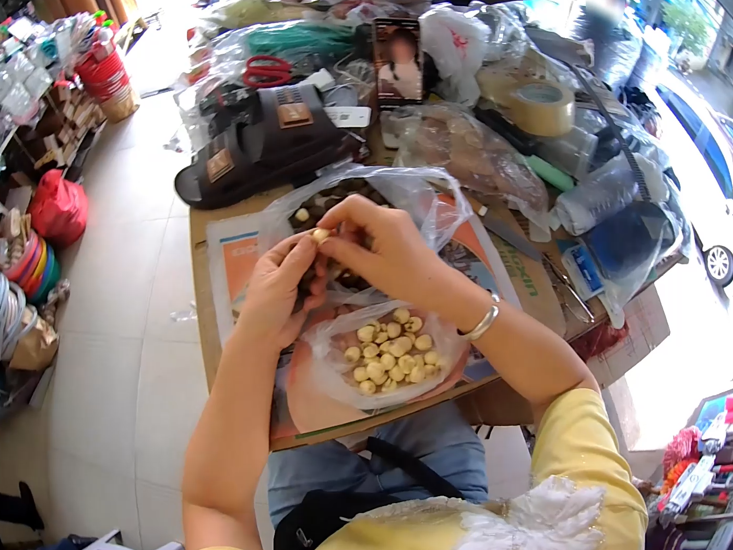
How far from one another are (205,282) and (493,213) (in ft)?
1.316

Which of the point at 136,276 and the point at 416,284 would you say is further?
the point at 136,276

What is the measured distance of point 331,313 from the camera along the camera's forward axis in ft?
1.173

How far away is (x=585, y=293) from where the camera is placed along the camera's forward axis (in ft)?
1.278

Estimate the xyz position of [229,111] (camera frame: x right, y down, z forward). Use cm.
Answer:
(-20.3, -25.1, 41.0)

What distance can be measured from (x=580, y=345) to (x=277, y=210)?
22.99 inches

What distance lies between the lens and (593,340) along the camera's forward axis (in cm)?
50.5

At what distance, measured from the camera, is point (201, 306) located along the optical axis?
1.191ft

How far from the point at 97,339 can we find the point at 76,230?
635 mm

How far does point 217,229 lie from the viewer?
0.383 m

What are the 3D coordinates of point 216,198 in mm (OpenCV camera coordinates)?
(-207, -107, 404)

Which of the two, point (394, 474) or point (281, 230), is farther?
point (394, 474)

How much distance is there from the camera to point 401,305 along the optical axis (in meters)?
0.349

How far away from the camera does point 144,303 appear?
1.077m

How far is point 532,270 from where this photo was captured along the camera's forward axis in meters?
0.393

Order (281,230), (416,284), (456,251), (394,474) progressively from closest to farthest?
(416,284), (281,230), (456,251), (394,474)

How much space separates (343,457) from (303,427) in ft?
0.900

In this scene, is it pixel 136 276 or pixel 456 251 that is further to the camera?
pixel 136 276

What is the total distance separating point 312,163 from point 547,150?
39.5cm

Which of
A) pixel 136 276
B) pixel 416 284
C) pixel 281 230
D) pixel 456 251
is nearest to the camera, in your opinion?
pixel 416 284

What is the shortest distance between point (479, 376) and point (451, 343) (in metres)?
0.066

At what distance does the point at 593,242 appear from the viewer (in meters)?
0.412

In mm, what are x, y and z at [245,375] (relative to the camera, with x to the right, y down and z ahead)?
(-110, 94, 271)
